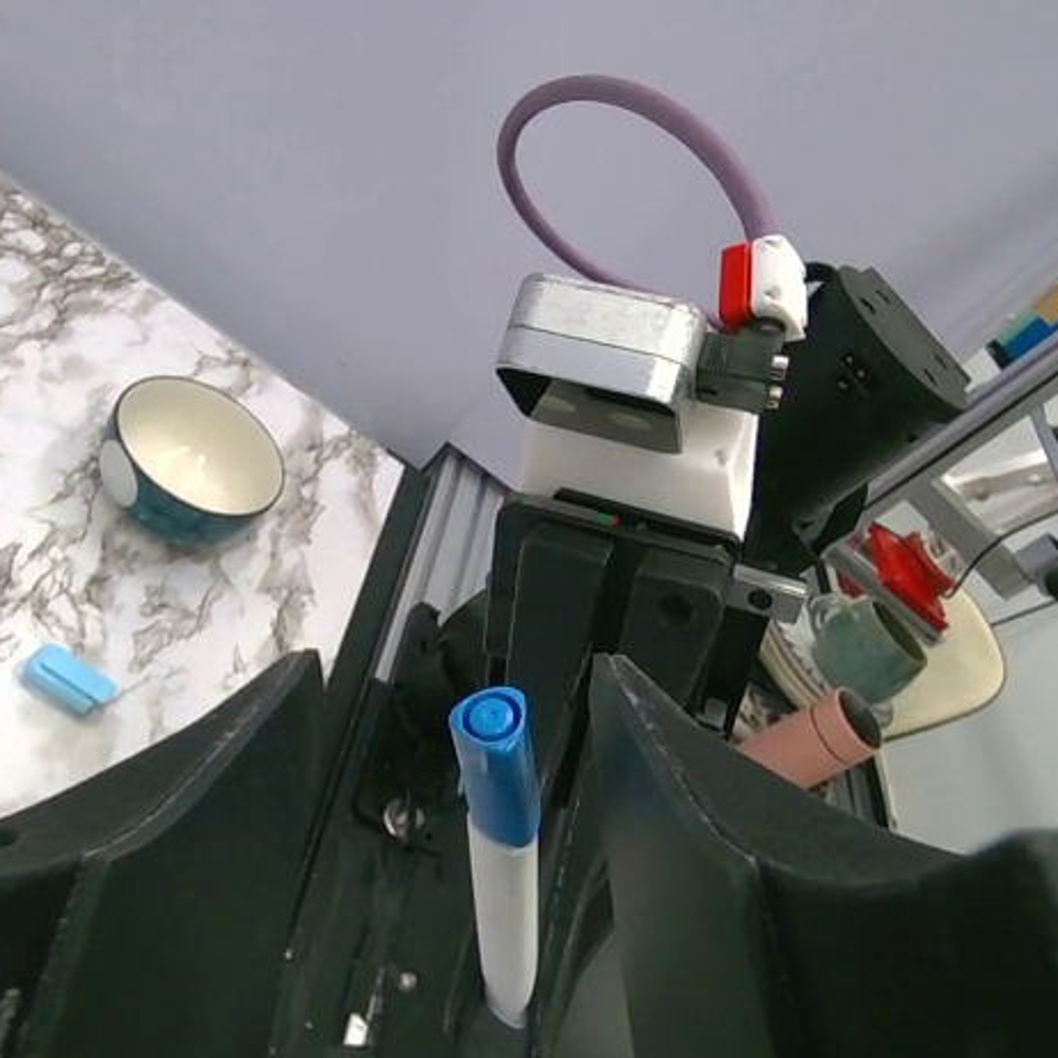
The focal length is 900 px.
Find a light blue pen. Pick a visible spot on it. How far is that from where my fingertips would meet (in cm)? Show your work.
Where the fingertips would meet: pixel (455, 673), depth ≈ 14.9 cm
Light blue pen: pixel (491, 720), depth ≈ 13.8 cm
Ahead = object depth - fingertip depth = 13.8 - 14.9 = -1.1 cm
Right of the fingertips ≈ 0.6 cm
Down from the fingertips ≈ 0.6 cm
Straight-line distance = sqrt(ahead^2 + right^2 + down^2) = sqrt((-1.1)^2 + 0.6^2 + 0.6^2) = 1.4 cm
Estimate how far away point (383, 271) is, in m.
0.751
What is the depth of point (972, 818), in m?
2.474
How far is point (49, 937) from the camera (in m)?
0.056
